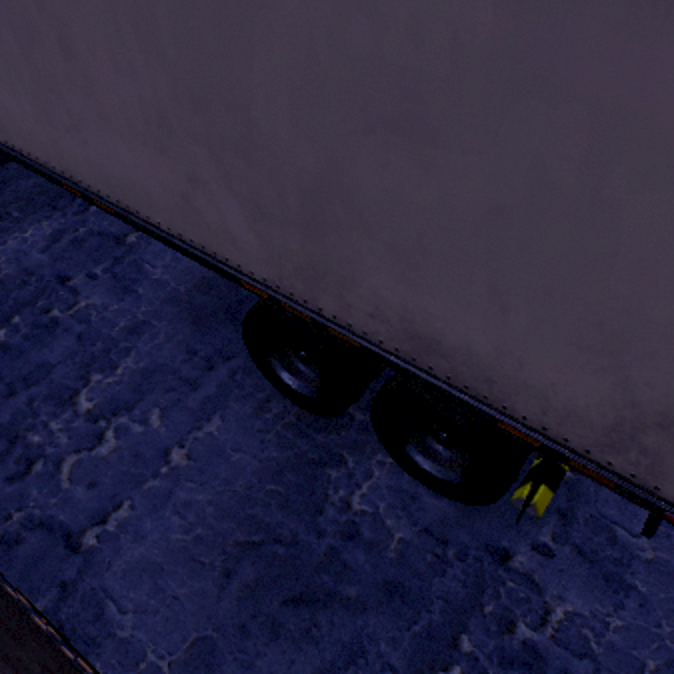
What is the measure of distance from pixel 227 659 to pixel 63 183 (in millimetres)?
3960

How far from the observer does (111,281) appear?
6.58 m

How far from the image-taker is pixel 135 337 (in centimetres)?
602

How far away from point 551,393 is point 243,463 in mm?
2616

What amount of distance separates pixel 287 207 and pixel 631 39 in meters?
2.08

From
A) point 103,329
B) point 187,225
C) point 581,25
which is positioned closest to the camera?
point 581,25

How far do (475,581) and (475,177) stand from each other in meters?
2.83

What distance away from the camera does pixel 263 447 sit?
513 cm

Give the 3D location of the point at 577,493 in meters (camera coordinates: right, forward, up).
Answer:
(1.75, 4.75, -1.14)

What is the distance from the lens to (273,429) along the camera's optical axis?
525cm

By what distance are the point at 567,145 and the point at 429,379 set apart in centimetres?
179

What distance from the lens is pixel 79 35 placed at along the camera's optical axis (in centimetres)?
393

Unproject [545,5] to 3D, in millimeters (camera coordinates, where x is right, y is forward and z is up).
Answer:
(696, 2140, 1117)

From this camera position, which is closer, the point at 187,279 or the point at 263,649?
the point at 263,649

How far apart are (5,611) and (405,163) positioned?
2335mm

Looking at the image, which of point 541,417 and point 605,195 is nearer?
point 605,195

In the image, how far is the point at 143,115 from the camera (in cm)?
404

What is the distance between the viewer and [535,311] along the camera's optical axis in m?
3.03

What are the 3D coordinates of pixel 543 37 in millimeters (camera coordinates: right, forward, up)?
(712, 2213, 1043)

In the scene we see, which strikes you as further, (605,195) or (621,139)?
(605,195)

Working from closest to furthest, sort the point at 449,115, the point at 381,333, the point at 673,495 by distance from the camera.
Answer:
the point at 449,115, the point at 673,495, the point at 381,333

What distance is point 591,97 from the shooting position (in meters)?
2.24

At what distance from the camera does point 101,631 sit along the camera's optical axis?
4229 millimetres
